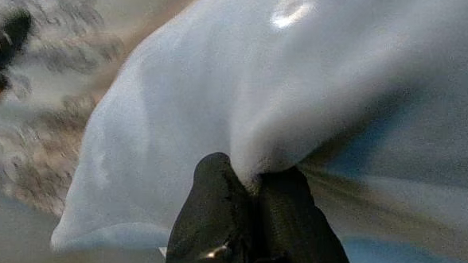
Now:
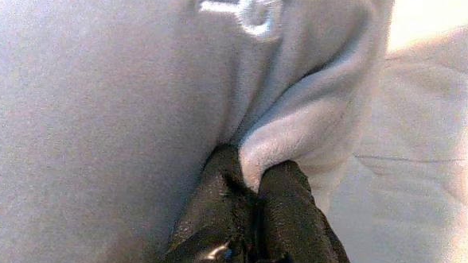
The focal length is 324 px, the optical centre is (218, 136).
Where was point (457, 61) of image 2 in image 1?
out of view
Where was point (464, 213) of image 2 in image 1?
out of view
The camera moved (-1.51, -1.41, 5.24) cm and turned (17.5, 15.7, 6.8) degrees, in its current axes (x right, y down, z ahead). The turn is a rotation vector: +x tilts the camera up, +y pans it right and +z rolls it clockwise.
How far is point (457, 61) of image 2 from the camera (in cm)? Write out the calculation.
Same point in image 1: out of view, so can't triangulate
Depth ≈ 25.7 cm
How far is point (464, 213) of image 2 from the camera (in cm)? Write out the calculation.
Same point in image 1: out of view, so can't triangulate
Depth ≈ 18.7 cm
